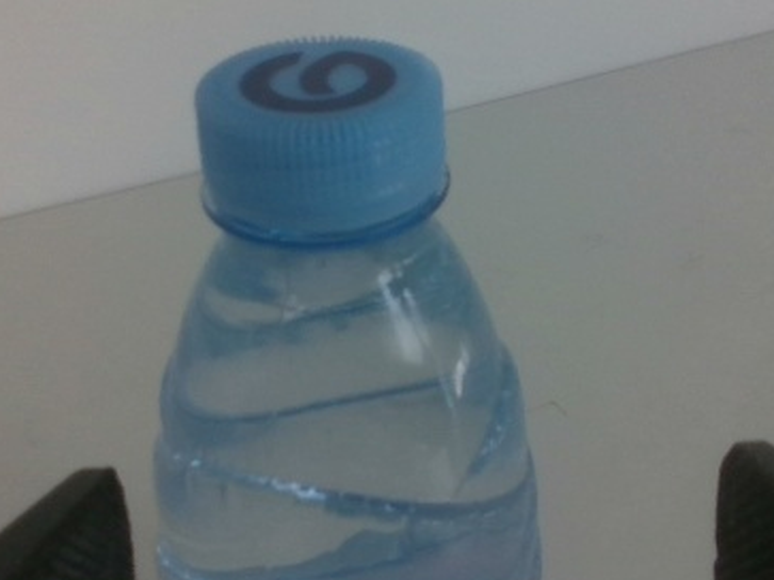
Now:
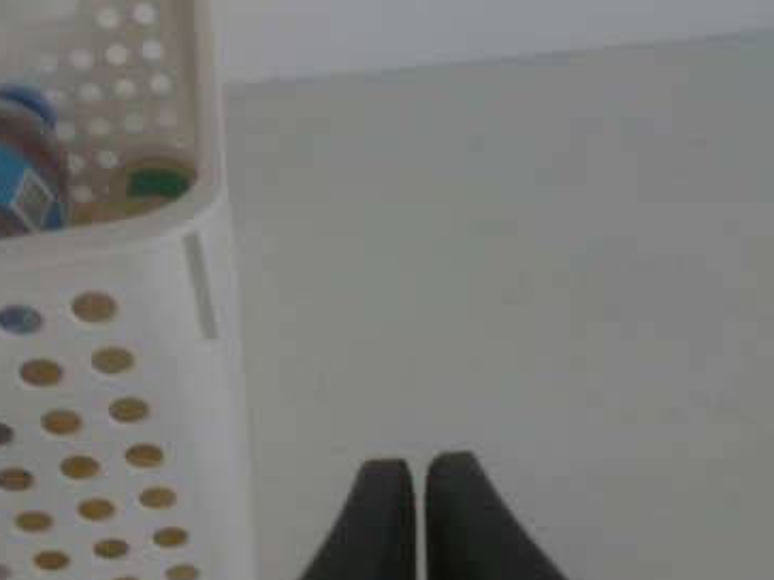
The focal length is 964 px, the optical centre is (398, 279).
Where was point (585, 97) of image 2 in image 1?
out of view
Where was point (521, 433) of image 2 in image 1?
out of view
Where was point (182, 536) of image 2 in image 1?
out of view
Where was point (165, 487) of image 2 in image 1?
out of view
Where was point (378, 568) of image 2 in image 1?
on the gripper
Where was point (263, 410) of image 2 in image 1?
out of view
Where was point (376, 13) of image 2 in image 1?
out of view
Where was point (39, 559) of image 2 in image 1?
out of view
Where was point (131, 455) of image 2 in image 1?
out of view
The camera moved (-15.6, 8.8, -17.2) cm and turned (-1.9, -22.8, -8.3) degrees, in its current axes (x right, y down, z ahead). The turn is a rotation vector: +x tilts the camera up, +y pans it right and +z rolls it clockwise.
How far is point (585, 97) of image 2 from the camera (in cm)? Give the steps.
In image 1: out of view, so can't triangulate
Depth: about 59.8 cm
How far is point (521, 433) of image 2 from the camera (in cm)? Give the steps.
In image 1: out of view, so can't triangulate
Depth: about 33.8 cm
